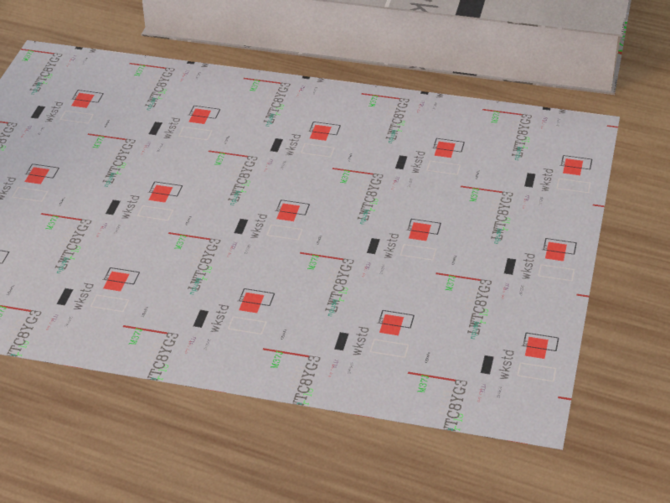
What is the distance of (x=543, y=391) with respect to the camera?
23.36 inches

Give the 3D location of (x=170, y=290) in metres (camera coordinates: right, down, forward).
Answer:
(-0.068, 0.016, 0.639)

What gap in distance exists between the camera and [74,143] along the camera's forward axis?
0.714m

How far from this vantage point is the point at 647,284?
0.638 meters

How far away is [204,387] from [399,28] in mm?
231

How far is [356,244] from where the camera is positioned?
65.8 cm

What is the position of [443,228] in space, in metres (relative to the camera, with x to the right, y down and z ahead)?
(0.047, -0.010, 0.665)

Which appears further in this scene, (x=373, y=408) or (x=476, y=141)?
(x=476, y=141)

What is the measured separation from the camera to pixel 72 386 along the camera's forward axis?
23.58 inches

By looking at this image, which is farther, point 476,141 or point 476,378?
point 476,141

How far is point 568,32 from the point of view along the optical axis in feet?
2.367

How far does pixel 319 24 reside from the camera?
0.752 meters

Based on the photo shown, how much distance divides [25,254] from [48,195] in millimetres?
39

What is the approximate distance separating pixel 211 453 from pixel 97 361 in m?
0.068

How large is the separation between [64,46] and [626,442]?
14.17 inches

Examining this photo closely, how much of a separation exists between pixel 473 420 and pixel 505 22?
224mm

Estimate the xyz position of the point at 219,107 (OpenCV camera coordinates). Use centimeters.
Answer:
(-5.5, -6.8, 73.3)

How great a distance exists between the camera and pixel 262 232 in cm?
66.5

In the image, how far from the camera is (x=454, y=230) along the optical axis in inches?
26.16

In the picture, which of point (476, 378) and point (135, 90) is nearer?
point (476, 378)

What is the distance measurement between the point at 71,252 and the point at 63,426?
99 mm
